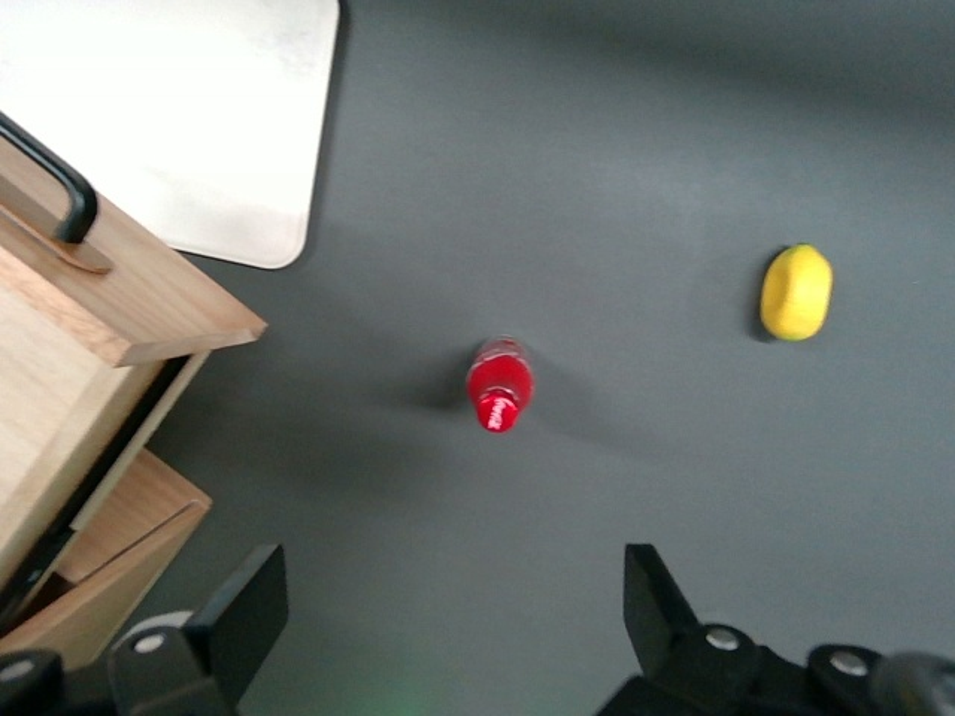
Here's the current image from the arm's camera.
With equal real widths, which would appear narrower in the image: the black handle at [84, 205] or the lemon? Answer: the lemon
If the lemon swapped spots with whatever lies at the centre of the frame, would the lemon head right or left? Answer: left
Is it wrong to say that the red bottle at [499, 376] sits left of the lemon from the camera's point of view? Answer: no
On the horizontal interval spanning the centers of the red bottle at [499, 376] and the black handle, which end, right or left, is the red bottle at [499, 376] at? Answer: right
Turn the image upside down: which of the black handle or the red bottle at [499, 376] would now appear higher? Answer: the red bottle
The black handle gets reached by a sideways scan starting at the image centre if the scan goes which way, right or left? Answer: left
